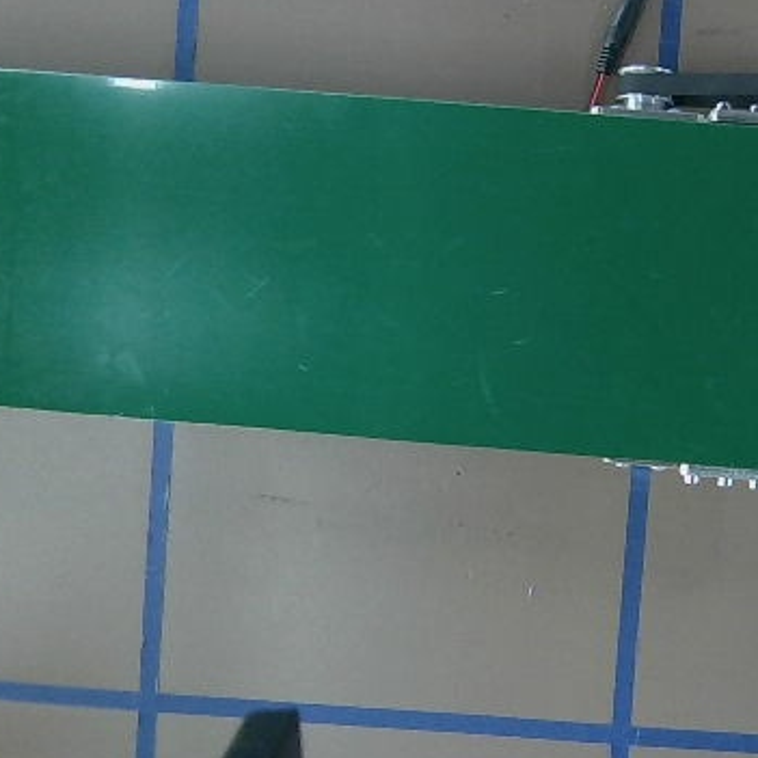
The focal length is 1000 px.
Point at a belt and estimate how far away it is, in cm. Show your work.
Pixel: (348, 258)
Edges: (342, 432), (360, 98)
Apparent size = √((360 - 342)² + (432 - 98)²) = 334 px
Real size ≈ 14.5 cm
Depth = focal length × real size / apparent size = 1000 × 14.5 / 334 = 43.4 cm
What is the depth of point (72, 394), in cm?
43.7
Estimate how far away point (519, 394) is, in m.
0.43
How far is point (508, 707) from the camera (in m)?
0.52
